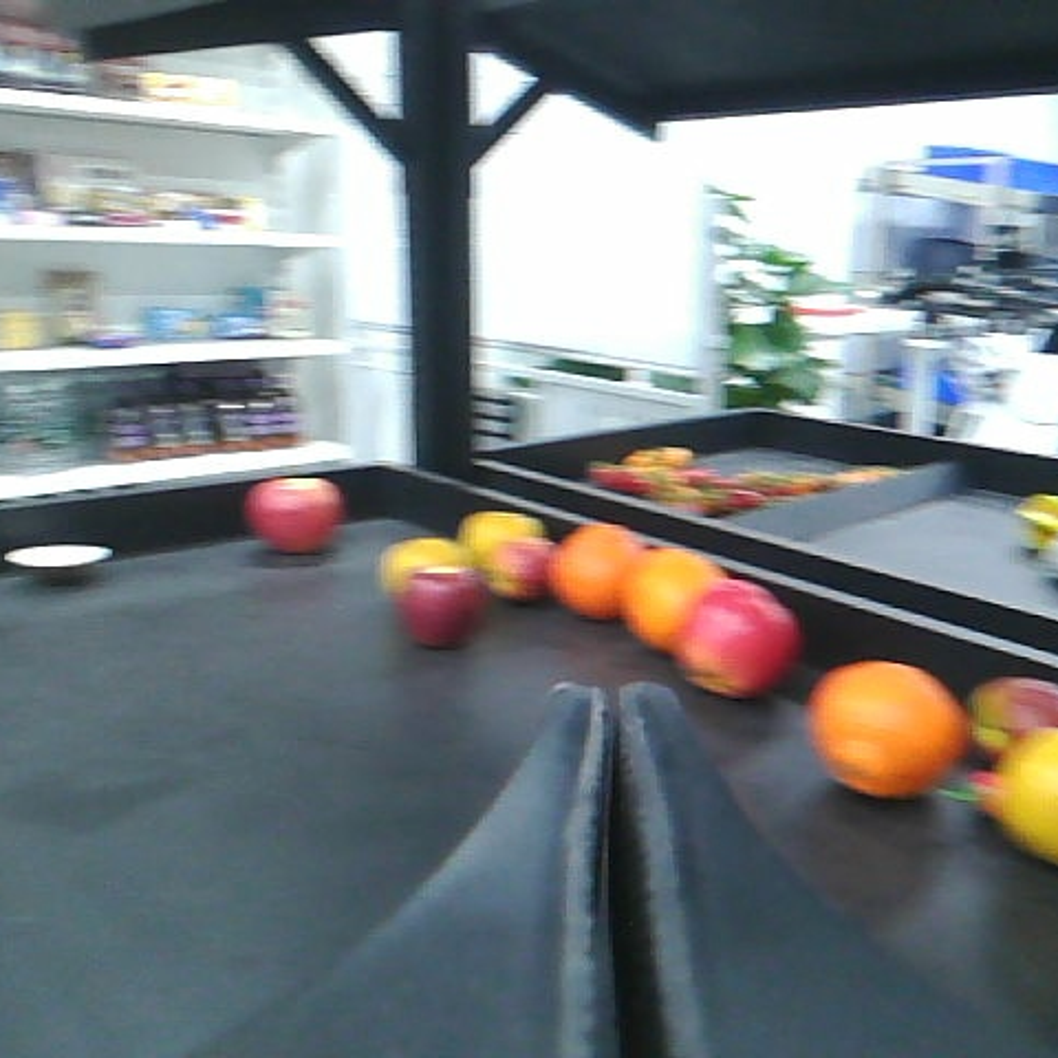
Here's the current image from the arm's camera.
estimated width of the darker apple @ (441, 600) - 2.9in
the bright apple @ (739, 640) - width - 3.6in
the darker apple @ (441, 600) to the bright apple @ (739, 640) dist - 10.4in
